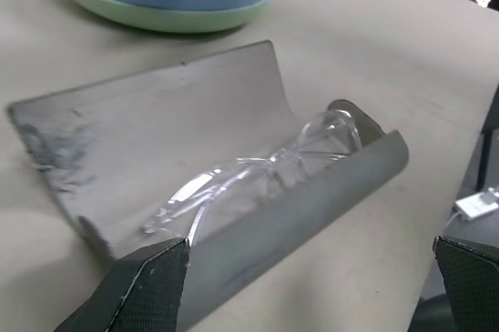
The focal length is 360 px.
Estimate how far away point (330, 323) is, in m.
0.147
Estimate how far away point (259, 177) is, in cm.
19.4
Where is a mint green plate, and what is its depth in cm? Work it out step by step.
Pixel: (173, 18)
Edges: (100, 16), (254, 16)
Apparent size = 254 - 100 = 154 px
Actual size ≈ 12.1 cm
Depth = focal length · actual size / apparent size = 360 · 12.1 / 154 = 28.3 cm
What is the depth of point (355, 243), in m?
0.179
